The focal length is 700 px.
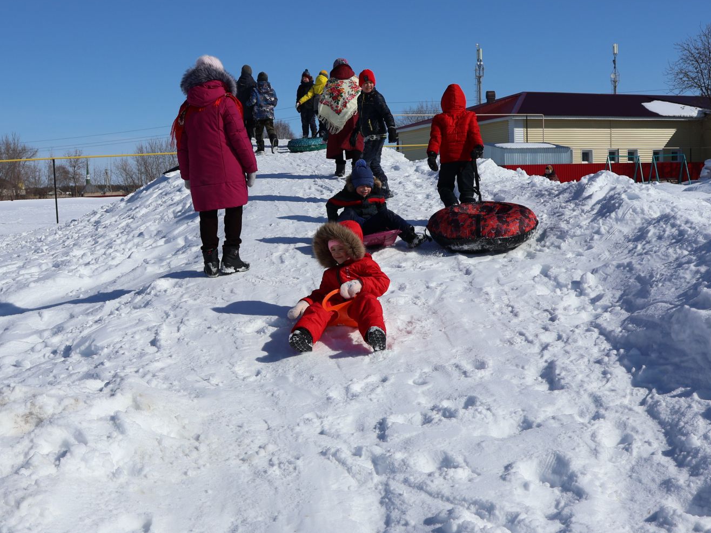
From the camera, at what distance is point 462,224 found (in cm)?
638

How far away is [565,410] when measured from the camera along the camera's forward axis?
362 cm

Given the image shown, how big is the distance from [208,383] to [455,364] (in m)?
1.51

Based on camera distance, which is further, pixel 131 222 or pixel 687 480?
pixel 131 222

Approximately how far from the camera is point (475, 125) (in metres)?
7.17

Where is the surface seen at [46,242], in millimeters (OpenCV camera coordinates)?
(-5182, -401, 11863)

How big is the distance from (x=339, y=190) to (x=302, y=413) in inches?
272

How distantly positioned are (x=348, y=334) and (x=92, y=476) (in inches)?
84.6

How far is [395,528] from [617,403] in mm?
1525

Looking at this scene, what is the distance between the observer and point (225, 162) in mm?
6024

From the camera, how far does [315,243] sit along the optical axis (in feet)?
16.6

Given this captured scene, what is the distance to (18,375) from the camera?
4.58 metres

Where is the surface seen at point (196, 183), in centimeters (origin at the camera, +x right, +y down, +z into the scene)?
(-137, -71, 610)

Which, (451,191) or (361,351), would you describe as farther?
(451,191)

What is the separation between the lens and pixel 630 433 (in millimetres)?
3325

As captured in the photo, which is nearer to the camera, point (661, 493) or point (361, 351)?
point (661, 493)

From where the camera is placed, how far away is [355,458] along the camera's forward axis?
331 centimetres

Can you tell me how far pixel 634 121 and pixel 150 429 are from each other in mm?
34267

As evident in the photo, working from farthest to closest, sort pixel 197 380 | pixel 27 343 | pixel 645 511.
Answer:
pixel 27 343 → pixel 197 380 → pixel 645 511

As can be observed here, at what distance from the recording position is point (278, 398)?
398 cm

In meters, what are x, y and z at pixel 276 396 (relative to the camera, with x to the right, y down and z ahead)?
(-0.45, 0.75, 4.01)

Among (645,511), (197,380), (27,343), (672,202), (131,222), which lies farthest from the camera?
(131,222)

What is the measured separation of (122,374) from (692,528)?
324 centimetres
